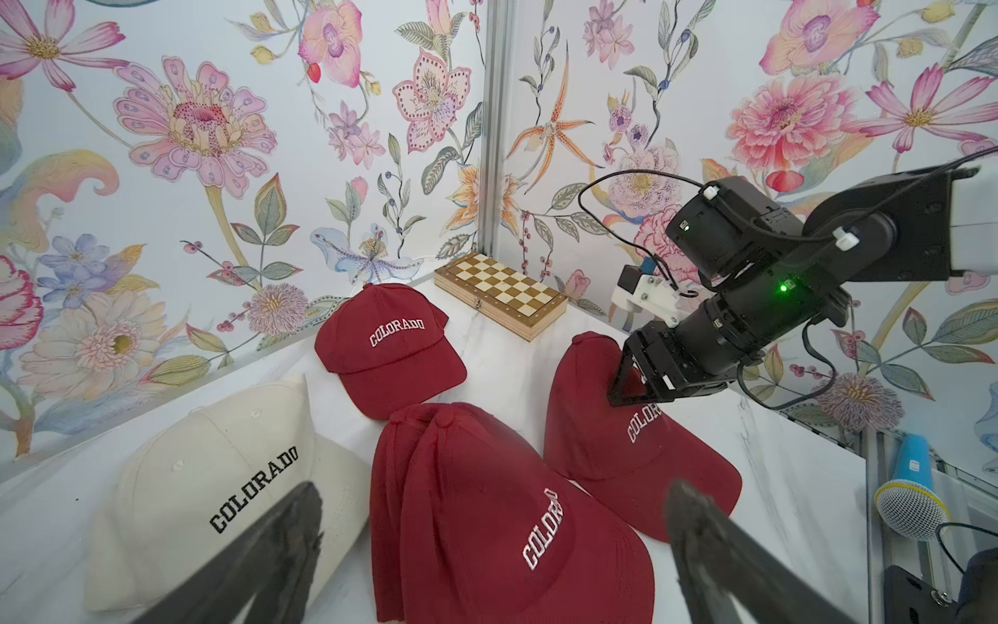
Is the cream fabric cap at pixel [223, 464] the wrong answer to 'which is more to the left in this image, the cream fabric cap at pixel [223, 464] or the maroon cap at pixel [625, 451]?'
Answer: no
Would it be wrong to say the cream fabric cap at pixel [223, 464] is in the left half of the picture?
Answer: no
